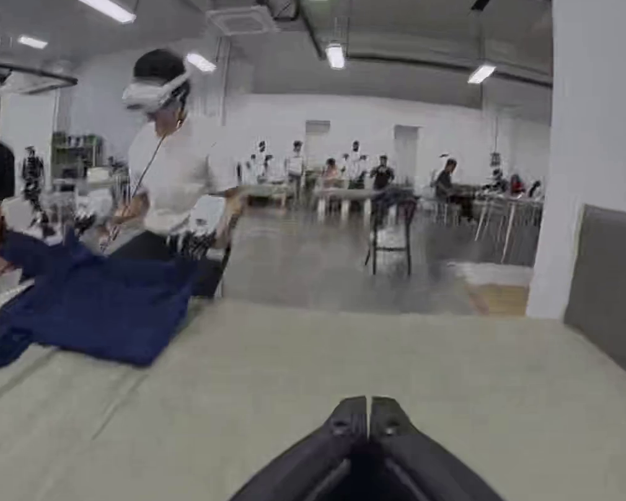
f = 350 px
From this vantage point, how far off is the surface at (335, 288)?
~273 cm.
From this vantage point, how far off is the surface at (534, 387)?
~59 cm.
From this vantage point, how far off is the surface at (586, 444)?
~40 cm.
From this vantage point, how far off is the surface at (462, 298)?
~250 cm.
From this vantage point, how far off is the surface at (255, 0)?
~456 cm.
From this vantage point, how far off is the surface at (517, 311)?
~216 cm.
Give the depth of the surface at (354, 310) relative to the camera.
~230 cm.
